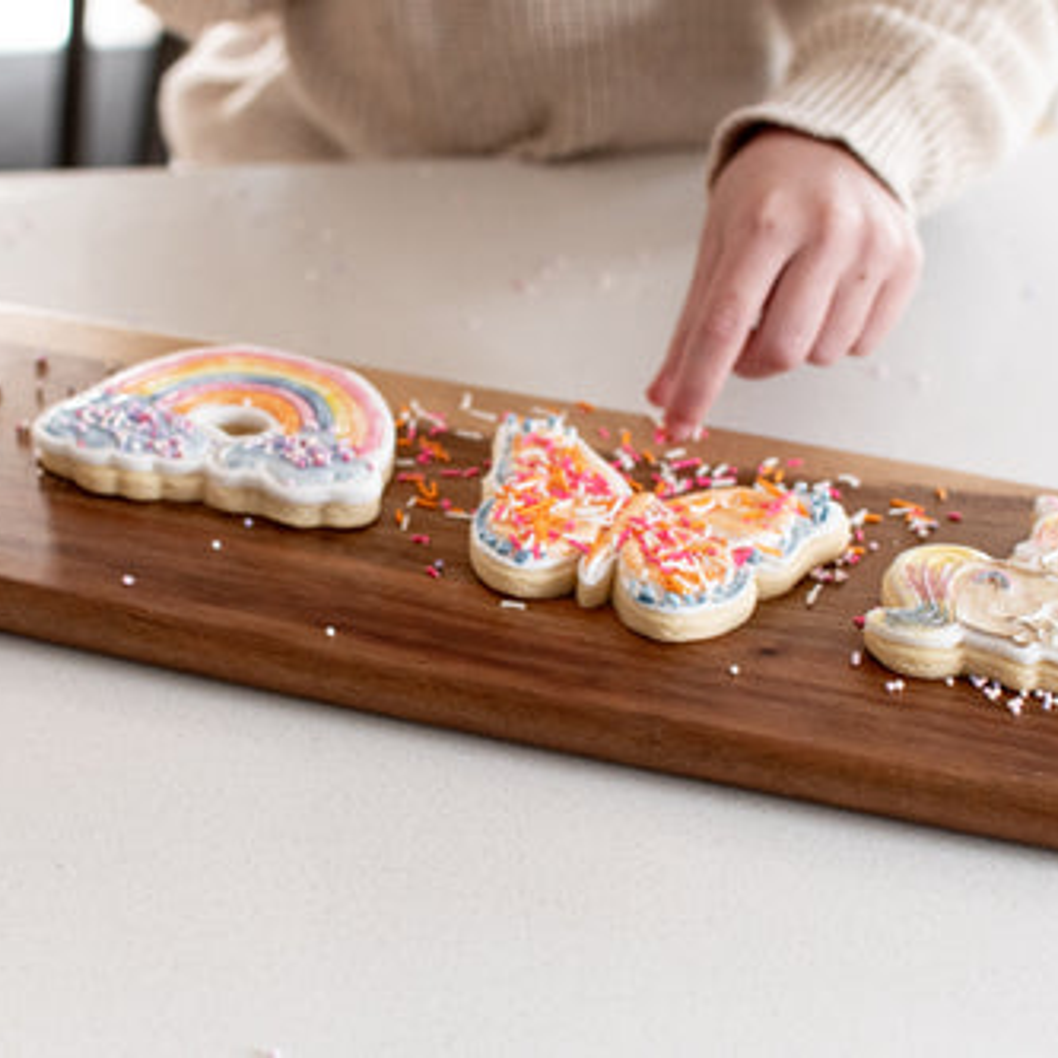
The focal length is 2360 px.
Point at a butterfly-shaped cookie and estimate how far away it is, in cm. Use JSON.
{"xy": [640, 538], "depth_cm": 60.4}
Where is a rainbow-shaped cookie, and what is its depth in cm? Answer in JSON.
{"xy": [230, 436], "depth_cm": 66.1}
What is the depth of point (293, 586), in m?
0.605
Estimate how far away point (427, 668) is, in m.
0.580
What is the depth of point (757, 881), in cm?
55.0
